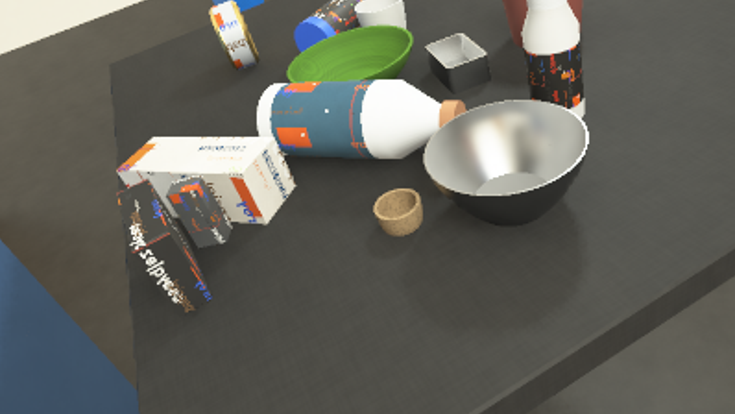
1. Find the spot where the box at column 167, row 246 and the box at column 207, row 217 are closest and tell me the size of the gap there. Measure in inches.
0.2 inches
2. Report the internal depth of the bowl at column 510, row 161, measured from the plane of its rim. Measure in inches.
1.9 inches
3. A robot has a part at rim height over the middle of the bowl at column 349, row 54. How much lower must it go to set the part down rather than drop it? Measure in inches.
1.4 inches
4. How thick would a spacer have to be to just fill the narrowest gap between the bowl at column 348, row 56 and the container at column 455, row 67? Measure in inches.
0.6 inches
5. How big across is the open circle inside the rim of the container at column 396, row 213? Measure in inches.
1.2 inches
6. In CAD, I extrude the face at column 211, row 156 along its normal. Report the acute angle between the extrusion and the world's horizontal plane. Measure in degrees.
90 deg
